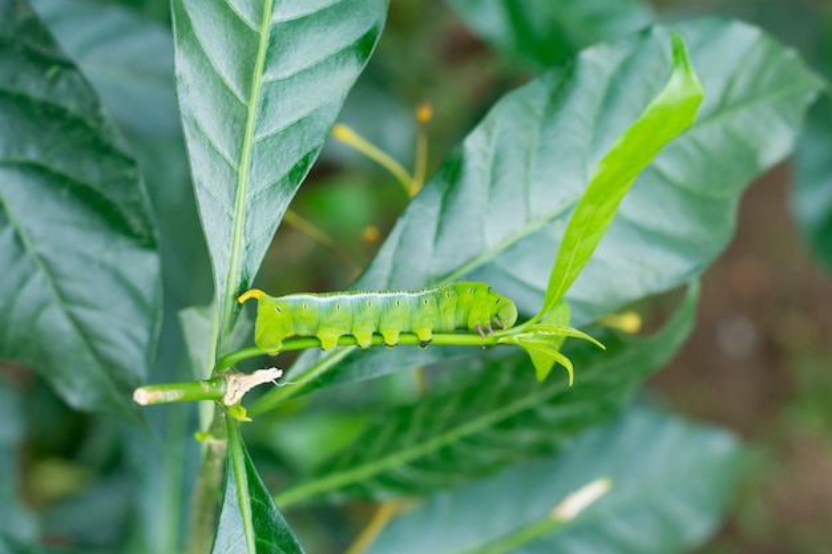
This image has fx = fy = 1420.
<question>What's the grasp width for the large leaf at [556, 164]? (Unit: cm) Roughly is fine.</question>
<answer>6 cm</answer>
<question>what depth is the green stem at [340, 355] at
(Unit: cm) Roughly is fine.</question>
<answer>32 cm</answer>
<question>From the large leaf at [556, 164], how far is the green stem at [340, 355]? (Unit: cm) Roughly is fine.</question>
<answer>7 cm</answer>
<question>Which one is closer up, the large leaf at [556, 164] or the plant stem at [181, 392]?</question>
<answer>the plant stem</answer>
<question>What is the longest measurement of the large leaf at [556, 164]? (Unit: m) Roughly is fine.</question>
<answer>0.15 m</answer>
